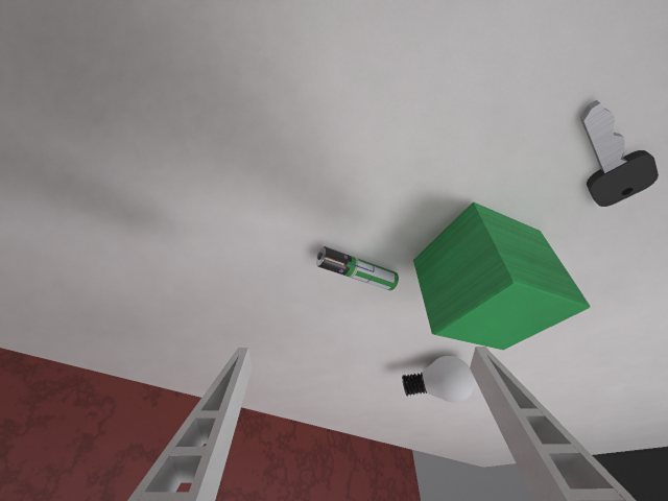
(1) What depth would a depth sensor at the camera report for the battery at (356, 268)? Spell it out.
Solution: fifteen centimetres
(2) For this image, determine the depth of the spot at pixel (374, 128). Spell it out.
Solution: eleven centimetres
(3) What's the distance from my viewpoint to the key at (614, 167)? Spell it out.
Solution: twelve centimetres
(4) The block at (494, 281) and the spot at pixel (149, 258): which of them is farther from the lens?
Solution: the spot at pixel (149, 258)
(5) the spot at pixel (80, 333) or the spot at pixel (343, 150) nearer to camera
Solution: the spot at pixel (343, 150)
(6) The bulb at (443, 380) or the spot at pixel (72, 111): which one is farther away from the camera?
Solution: the bulb at (443, 380)
